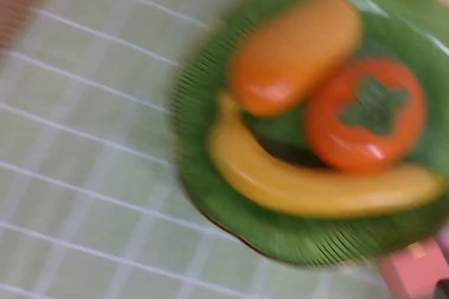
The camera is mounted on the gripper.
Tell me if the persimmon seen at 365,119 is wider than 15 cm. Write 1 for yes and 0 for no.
0
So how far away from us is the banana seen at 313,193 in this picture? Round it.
33 cm
